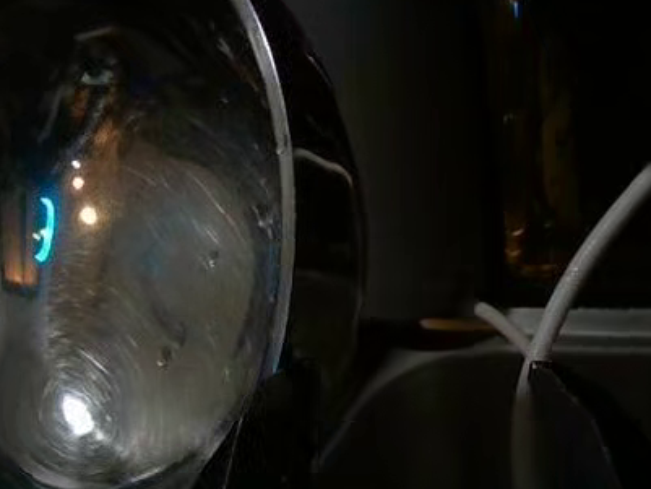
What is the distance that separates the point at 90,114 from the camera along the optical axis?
0.634ft

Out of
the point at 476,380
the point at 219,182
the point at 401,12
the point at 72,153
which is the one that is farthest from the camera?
the point at 476,380

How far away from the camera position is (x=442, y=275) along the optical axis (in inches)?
16.74

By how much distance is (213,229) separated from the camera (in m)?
0.162

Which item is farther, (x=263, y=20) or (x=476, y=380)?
(x=476, y=380)

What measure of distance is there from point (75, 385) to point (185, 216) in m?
0.059

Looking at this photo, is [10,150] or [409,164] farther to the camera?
[409,164]

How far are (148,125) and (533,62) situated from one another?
0.288 m

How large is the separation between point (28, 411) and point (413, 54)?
0.270m

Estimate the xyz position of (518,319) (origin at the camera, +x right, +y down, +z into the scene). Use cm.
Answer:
(13.1, 5.0, 43.5)

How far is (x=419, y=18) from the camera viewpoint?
1.192 ft

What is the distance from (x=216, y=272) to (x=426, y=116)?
251 millimetres

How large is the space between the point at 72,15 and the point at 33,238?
0.069 meters

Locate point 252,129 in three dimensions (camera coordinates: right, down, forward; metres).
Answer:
(-0.016, -0.025, 0.146)

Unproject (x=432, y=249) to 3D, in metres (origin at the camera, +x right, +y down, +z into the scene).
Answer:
(0.069, 0.003, 0.416)

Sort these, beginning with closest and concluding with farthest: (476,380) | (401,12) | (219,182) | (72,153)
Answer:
(219,182) → (72,153) → (401,12) → (476,380)

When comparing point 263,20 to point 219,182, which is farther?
point 219,182

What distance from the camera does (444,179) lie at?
0.399 meters

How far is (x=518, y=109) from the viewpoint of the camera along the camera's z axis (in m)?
0.407

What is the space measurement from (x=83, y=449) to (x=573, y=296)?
23.9 centimetres

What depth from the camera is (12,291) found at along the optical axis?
0.211 metres

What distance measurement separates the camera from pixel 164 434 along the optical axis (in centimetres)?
16.4

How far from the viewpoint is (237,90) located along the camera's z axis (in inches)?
5.82
